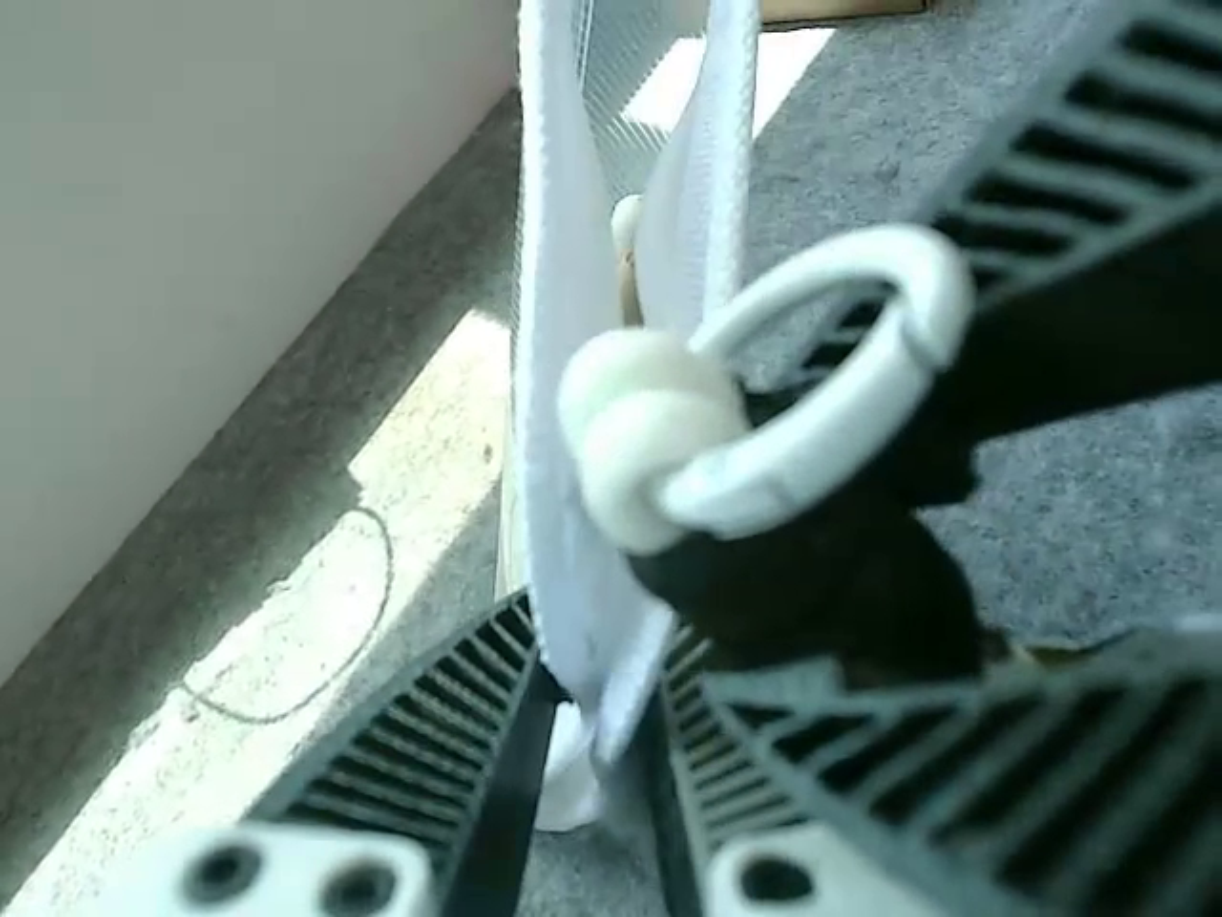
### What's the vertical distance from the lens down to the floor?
237 mm

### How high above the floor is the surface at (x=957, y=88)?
0 mm

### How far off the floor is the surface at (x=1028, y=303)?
192 mm

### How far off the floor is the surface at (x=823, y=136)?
0 mm

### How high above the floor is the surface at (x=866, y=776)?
178 mm

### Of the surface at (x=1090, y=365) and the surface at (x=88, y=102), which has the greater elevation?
the surface at (x=1090, y=365)

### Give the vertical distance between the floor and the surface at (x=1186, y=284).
193 mm

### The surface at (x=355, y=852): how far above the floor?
175 mm

